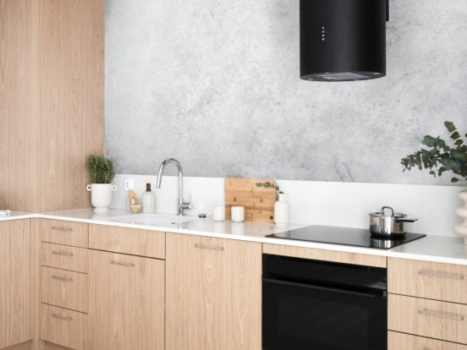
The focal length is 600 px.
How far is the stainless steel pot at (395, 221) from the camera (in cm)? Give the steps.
Edge pixels: (369, 215), (417, 220)
Physical span: about 22.9 cm
Span in pixels = sqrt((417 - 369)^2 + (220 - 215)^2) = 48 px
Distance = focal length * physical span / span in pixels = 600 * 22.9 / 48 = 286.2 cm
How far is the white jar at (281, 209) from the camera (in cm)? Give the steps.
Edge pixels: (281, 192), (281, 226)
Physical span: about 18.2 cm
Span in pixels = 226 - 192 = 34 px
Distance = focal length * physical span / span in pixels = 600 * 18.2 / 34 = 321.2 cm
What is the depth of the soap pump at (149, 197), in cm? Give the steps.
Edge pixels: (148, 182), (148, 213)
Physical span: about 19.7 cm
Span in pixels = 213 - 182 = 31 px
Distance = focal length * physical span / span in pixels = 600 * 19.7 / 31 = 381.3 cm
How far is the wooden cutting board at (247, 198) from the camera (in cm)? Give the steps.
Edge pixels: (224, 196), (277, 196)
Physical span: about 30.9 cm
Span in pixels = 277 - 224 = 53 px
Distance = focal length * physical span / span in pixels = 600 * 30.9 / 53 = 349.8 cm
